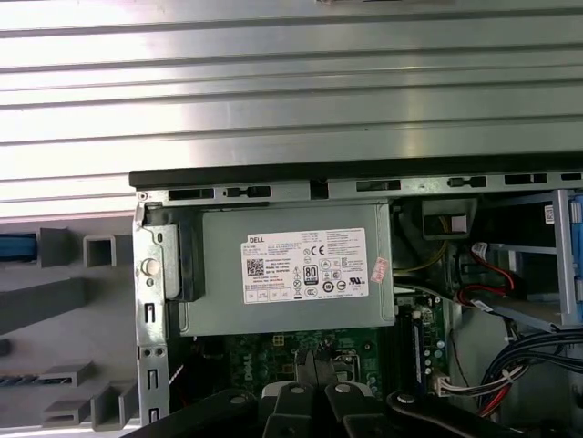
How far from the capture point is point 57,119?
0.377m

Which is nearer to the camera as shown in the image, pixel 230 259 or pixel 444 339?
pixel 230 259

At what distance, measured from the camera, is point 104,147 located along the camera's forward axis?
0.377 meters

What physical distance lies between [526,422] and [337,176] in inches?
14.10

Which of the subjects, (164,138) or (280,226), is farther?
(164,138)

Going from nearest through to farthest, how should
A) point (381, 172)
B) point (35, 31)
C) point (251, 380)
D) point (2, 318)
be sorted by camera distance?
point (381, 172), point (2, 318), point (251, 380), point (35, 31)

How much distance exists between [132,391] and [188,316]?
0.627ft

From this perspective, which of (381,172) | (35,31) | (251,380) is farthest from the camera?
(35,31)

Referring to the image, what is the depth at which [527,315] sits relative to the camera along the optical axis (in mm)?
257

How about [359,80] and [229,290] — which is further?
[359,80]

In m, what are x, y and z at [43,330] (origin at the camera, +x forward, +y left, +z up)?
(0.365, 0.254, -0.110)

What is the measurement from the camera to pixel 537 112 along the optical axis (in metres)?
0.385

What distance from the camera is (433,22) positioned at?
38.7cm

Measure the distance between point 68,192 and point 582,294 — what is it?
0.448 metres

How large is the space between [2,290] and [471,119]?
521 mm

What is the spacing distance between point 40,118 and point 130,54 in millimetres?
117

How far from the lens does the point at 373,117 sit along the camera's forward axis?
0.384 m

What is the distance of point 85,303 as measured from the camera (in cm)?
36.7

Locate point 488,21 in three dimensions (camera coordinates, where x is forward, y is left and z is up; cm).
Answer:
(38.8, -21.5, 21.9)

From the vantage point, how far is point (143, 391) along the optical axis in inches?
7.98

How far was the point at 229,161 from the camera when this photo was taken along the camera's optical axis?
38.0cm

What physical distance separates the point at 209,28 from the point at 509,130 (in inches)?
13.42

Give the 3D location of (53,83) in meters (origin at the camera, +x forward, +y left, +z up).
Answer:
(0.378, 0.253, 0.148)
